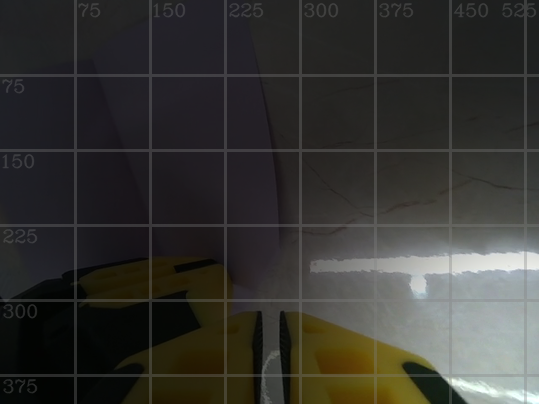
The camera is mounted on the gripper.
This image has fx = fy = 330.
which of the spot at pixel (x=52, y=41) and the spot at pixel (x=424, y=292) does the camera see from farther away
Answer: The spot at pixel (x=52, y=41)
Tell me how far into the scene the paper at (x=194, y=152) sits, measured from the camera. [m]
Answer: 0.151m
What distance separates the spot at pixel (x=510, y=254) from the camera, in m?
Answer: 0.097m
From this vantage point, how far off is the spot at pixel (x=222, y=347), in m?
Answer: 0.070m
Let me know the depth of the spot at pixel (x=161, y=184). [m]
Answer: 0.172m
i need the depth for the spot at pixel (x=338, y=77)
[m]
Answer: 0.105m
